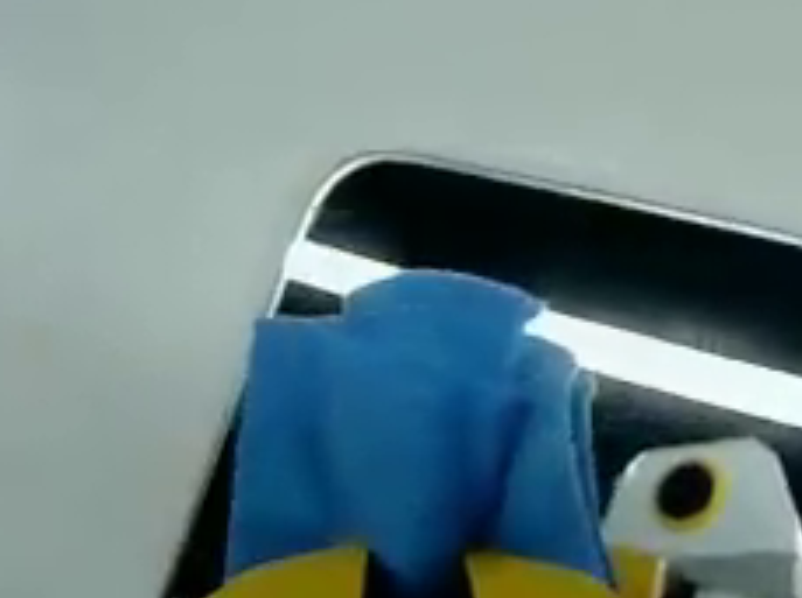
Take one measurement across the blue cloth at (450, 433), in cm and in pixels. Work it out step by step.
Real size ≈ 5.8 cm
Edge pixels: (239, 433), (586, 433)
Size in pixels = 586 − 239 = 347 px
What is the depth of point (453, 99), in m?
0.17
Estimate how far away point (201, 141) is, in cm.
19.8
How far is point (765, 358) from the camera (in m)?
0.12
